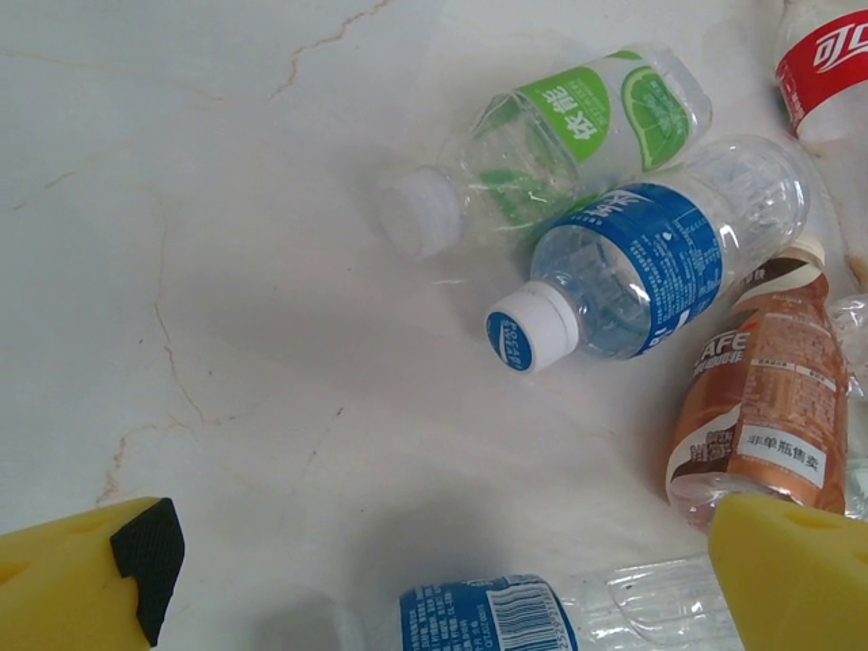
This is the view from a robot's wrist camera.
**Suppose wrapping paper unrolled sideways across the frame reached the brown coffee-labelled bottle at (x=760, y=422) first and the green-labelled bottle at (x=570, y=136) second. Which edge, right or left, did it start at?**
right

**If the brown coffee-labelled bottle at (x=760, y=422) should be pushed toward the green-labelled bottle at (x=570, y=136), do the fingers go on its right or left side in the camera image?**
right

